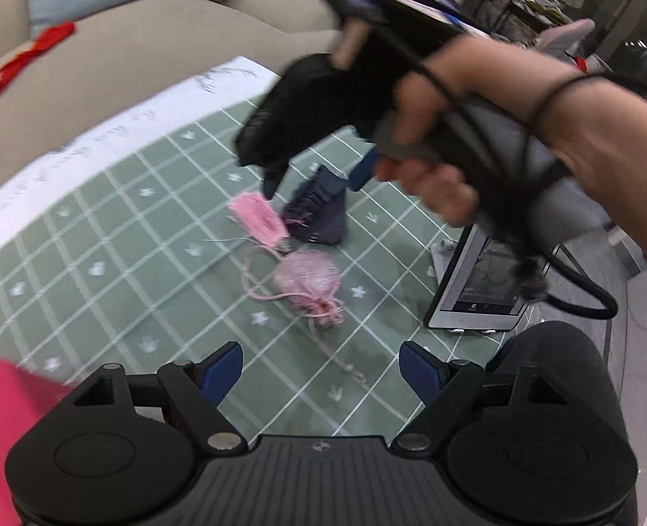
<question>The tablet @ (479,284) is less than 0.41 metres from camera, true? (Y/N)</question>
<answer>Y</answer>
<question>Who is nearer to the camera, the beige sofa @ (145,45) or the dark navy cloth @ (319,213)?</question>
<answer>dark navy cloth</answer>
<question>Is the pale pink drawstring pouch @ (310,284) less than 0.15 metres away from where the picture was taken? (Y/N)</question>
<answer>N</answer>
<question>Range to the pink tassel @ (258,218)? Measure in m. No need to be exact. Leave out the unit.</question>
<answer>0.33</answer>
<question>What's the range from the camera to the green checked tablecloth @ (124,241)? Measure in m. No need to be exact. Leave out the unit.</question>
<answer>0.28</answer>
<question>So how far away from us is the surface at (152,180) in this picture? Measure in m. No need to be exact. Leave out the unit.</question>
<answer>0.32</answer>
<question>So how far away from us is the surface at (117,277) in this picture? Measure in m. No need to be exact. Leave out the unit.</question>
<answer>0.26</answer>
